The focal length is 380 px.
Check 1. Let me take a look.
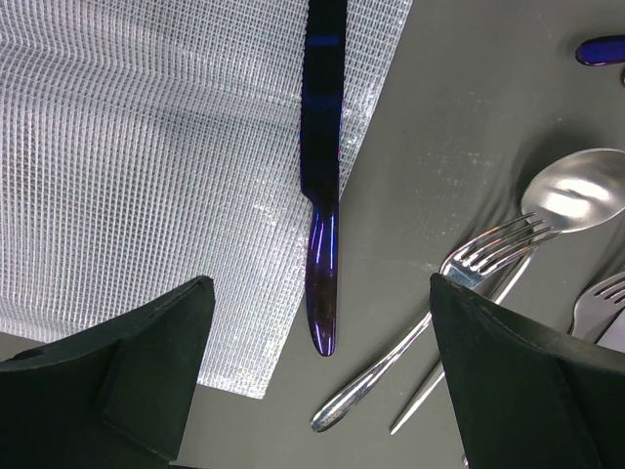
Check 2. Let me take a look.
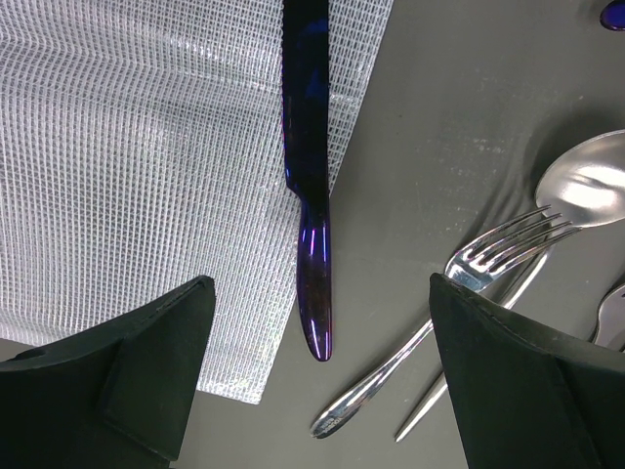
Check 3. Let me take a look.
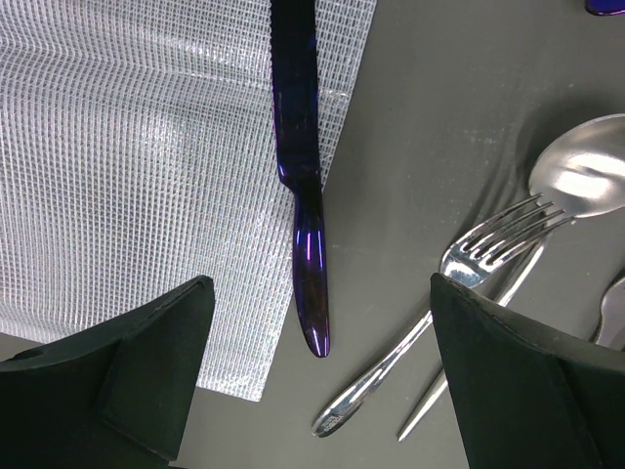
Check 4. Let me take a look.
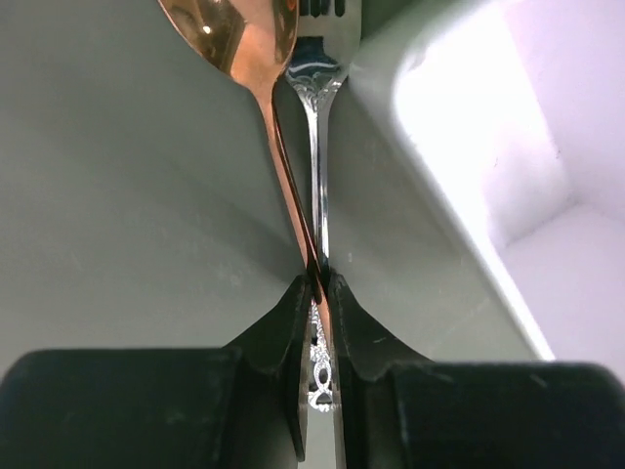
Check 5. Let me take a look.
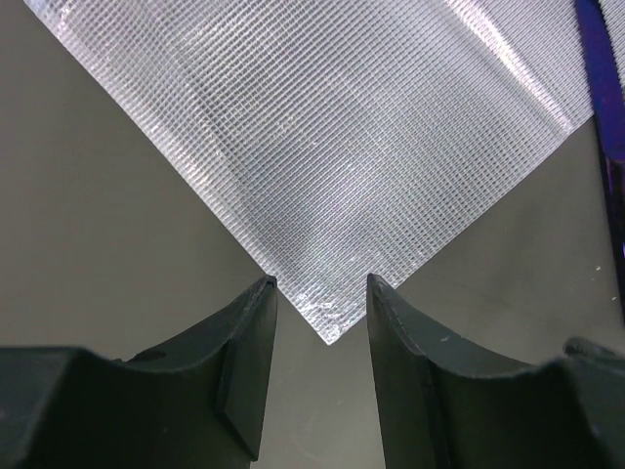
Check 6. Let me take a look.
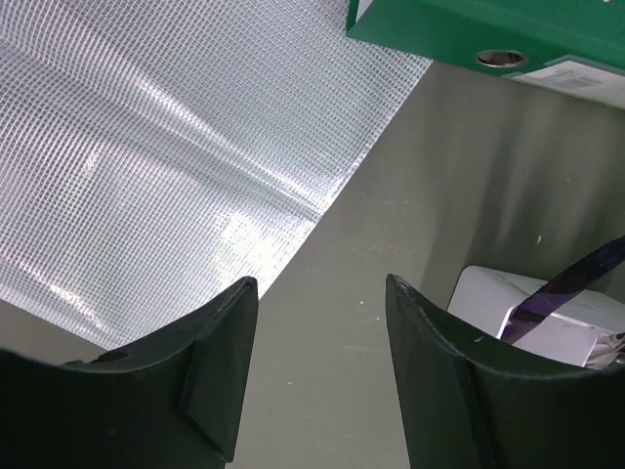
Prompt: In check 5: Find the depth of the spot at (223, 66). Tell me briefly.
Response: Approximately 19.5 cm.

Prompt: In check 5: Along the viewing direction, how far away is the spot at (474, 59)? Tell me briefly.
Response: Close to 20.6 cm.

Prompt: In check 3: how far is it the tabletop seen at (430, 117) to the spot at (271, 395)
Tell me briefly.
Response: Roughly 18.1 cm in a straight line.

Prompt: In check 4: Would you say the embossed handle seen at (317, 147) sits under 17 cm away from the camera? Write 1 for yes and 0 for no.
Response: 1

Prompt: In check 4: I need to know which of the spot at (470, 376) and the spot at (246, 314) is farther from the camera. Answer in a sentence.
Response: The spot at (246, 314) is further away.

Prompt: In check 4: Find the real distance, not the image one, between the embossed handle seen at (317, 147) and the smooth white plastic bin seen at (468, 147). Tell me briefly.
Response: 5.0 cm or so.

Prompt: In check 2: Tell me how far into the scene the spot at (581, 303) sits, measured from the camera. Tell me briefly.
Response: Roughly 19.7 cm.

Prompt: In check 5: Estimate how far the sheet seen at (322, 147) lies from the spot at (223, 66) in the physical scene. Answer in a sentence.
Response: That's roughly 6.5 cm.

